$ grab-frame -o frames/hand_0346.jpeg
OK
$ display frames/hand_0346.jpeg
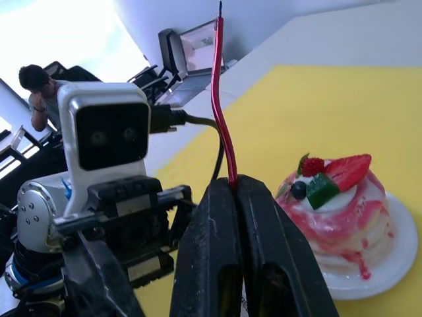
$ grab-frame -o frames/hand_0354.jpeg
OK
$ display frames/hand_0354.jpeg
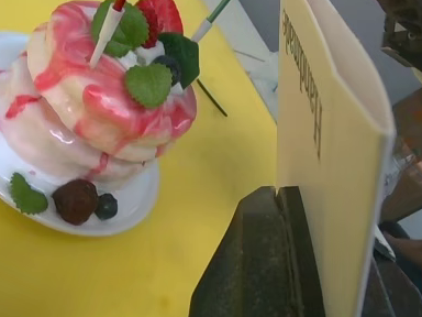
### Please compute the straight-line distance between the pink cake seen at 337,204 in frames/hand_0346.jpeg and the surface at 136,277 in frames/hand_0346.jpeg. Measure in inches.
5.8 inches.

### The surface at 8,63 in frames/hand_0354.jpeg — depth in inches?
8.8 inches.

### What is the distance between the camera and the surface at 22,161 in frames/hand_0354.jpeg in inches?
7.7 inches.

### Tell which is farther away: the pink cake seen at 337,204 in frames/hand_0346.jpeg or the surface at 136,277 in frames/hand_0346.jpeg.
The pink cake seen at 337,204 in frames/hand_0346.jpeg.

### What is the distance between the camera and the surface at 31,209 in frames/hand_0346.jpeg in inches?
8.8 inches.

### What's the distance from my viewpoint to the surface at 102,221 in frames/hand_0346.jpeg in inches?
5.3 inches.

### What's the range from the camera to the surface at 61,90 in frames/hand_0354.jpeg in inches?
7.1 inches.

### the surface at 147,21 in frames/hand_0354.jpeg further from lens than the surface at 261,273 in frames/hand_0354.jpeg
Yep.

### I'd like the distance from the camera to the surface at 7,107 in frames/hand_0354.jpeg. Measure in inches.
7.8 inches.

